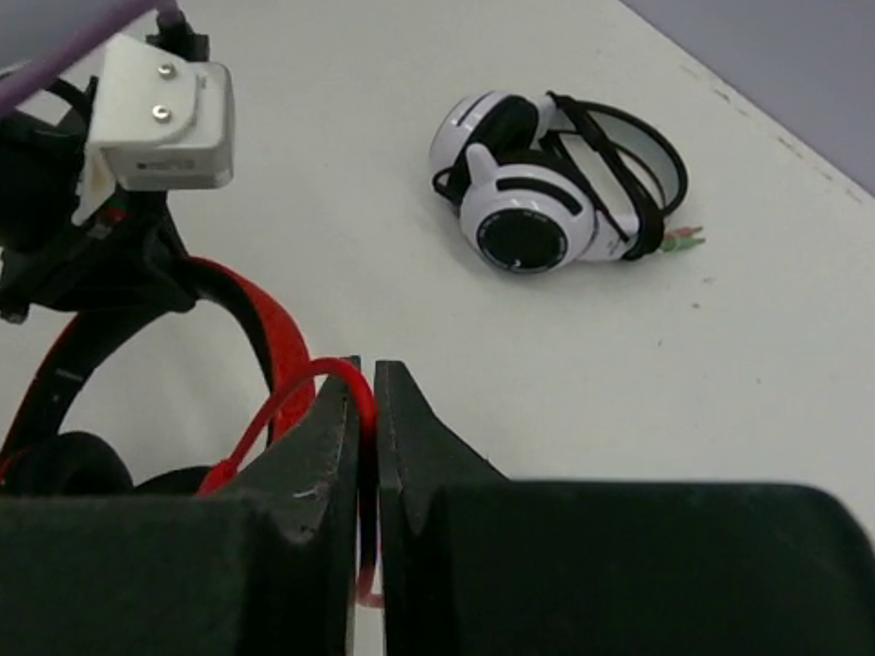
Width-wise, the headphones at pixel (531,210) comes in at 0.208 m.
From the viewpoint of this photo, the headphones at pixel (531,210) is 0.496 m away.
